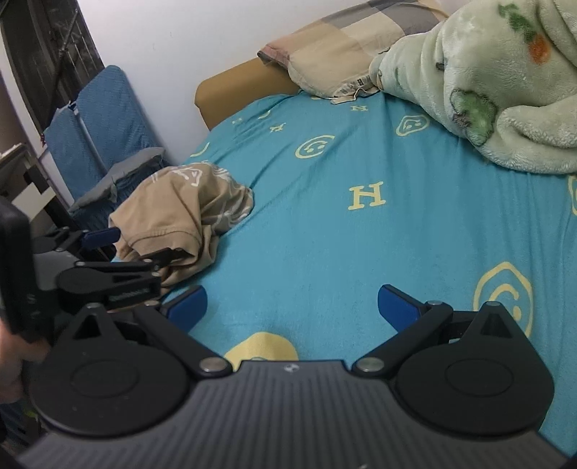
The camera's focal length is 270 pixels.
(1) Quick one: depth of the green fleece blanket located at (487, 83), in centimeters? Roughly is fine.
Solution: 22 cm.
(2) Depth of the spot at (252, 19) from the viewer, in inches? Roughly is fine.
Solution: 32 in.
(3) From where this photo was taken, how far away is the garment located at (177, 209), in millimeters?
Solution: 290 mm.
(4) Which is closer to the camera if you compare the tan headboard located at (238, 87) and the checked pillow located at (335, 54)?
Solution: The checked pillow.
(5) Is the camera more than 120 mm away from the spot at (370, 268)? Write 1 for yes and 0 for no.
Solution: 1
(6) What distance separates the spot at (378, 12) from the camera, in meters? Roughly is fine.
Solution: 0.64 m.
